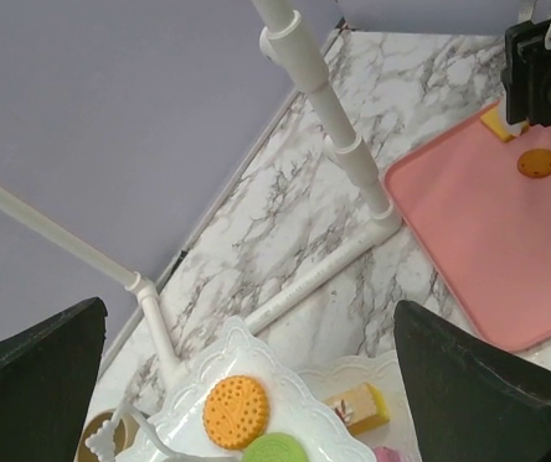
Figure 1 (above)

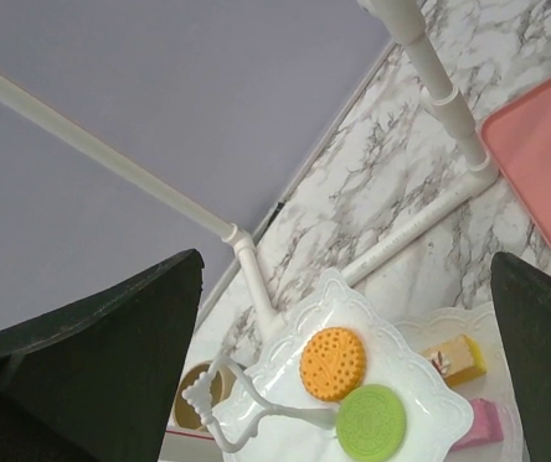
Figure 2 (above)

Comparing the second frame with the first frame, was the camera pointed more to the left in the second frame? yes
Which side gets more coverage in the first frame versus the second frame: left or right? right
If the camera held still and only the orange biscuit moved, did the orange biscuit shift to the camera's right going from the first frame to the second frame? yes
